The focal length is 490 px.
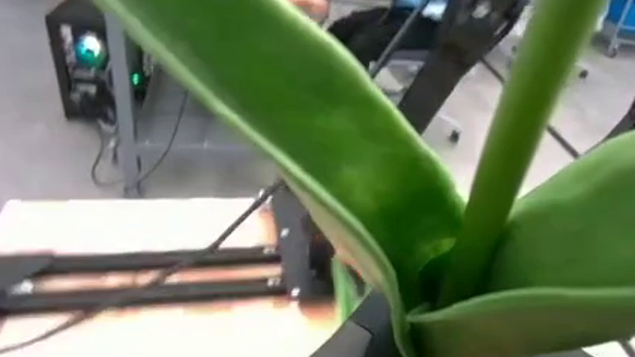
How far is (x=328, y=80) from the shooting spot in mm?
78

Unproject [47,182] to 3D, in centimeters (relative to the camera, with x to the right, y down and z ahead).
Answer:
(-102.9, 1.8, 202.1)

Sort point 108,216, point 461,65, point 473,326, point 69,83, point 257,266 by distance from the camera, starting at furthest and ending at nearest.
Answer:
point 69,83 → point 108,216 → point 257,266 → point 461,65 → point 473,326

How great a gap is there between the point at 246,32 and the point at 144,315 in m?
0.550

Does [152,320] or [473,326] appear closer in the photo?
[473,326]

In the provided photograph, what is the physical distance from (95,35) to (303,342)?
1986 millimetres

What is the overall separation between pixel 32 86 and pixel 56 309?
7.779 ft

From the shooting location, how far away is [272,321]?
1.876ft

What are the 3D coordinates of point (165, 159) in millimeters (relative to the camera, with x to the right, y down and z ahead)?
(-629, -77, 2161)

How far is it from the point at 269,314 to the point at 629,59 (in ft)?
16.345

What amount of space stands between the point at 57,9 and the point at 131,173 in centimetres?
80.4

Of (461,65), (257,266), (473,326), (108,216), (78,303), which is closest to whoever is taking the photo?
(473,326)

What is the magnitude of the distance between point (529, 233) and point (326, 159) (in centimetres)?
3.4

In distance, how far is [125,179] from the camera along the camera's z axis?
1.956 meters

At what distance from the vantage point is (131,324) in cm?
55.3

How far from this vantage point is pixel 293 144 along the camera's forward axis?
0.079 metres

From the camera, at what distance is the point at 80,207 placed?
27.43 inches

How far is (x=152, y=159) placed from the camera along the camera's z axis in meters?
2.046

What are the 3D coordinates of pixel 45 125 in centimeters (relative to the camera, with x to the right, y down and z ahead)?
(-118.6, -23.2, 232.8)

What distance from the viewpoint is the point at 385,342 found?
0.067 meters

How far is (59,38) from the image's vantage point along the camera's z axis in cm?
218.3

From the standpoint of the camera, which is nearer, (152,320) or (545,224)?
(545,224)
